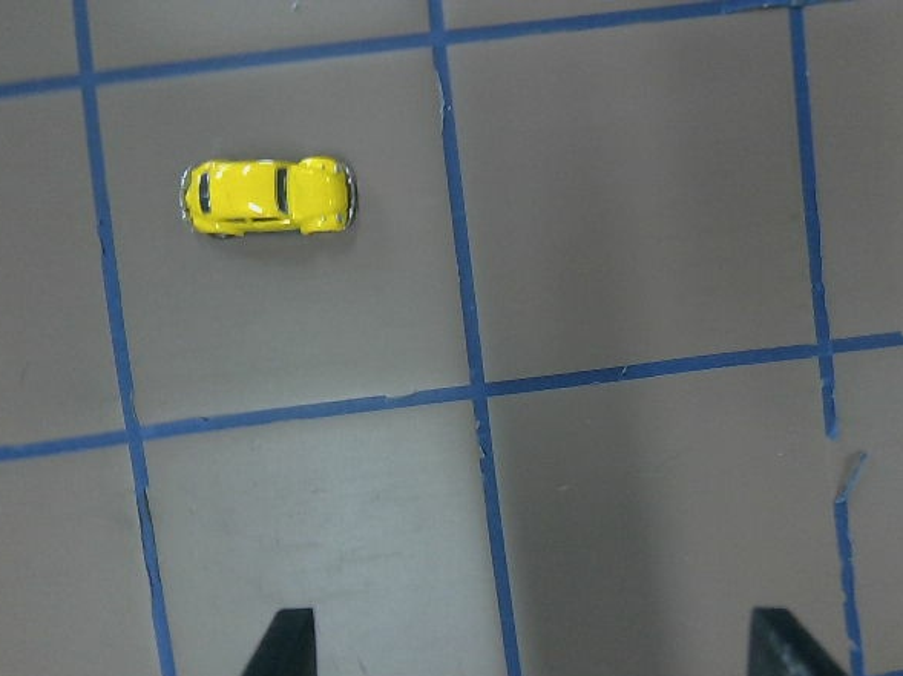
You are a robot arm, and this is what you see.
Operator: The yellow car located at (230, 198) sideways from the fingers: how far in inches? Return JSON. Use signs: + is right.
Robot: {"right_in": -6.3}
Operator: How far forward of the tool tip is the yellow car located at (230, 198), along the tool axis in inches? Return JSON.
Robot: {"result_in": 11.3}
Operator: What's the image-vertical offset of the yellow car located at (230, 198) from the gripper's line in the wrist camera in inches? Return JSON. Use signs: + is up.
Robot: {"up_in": 5.2}
